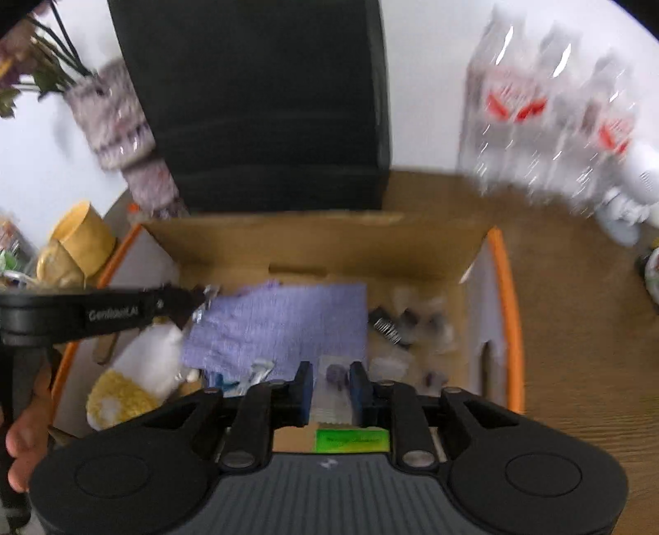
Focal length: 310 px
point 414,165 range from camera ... 36.7 cm.
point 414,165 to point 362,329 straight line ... 25.4 cm.
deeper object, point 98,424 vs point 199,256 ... Point 199,256.
